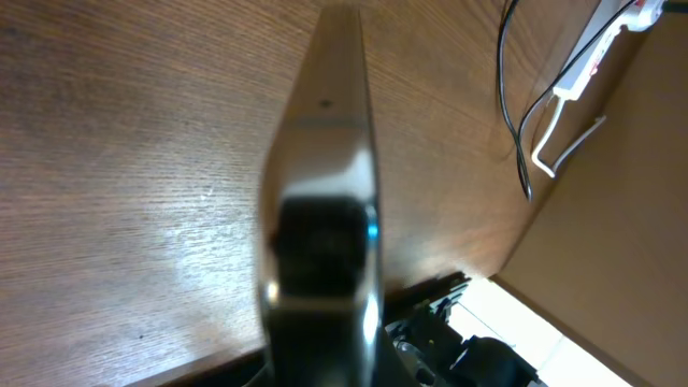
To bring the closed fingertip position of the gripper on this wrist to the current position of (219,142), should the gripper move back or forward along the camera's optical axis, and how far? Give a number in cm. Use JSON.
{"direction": "forward", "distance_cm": 8.4}

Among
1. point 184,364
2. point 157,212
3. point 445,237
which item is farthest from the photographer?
point 445,237

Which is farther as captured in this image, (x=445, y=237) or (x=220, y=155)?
(x=445, y=237)

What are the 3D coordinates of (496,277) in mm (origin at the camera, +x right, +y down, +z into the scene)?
(400, 222, 919)

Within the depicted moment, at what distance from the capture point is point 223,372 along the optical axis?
27.9 centimetres

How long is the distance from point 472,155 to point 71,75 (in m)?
0.373

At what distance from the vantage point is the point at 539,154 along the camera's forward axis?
0.598 meters

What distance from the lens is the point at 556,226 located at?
0.835 meters

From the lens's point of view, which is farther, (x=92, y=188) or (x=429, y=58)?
(x=429, y=58)

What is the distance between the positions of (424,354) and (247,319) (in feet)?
0.906

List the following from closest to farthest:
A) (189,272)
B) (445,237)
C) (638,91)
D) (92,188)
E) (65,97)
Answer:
(65,97), (92,188), (189,272), (445,237), (638,91)

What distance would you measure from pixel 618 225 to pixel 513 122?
515 mm

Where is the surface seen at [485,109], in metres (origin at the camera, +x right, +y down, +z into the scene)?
(0.149, -0.090, 0.370)

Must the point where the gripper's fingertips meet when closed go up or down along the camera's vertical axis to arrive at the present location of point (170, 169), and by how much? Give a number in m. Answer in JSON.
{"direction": "up", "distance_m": 0.046}

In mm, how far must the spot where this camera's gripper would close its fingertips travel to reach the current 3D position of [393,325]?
372

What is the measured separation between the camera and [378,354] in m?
0.064

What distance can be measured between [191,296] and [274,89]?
13.6cm

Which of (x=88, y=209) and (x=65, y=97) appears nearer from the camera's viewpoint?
(x=65, y=97)

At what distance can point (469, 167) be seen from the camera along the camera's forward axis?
1.372 ft

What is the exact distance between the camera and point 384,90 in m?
0.246

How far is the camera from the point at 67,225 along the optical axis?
0.149 m

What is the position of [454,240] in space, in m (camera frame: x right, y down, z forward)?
(0.161, 0.068, 0.514)

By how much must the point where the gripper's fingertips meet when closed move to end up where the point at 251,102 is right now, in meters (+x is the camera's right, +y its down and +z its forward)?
(-0.047, -0.081, 0.085)

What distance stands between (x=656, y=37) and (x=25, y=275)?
1059mm

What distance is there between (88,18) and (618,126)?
95.3 centimetres

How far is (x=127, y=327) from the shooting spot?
0.195 m

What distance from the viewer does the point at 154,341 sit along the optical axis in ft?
0.702
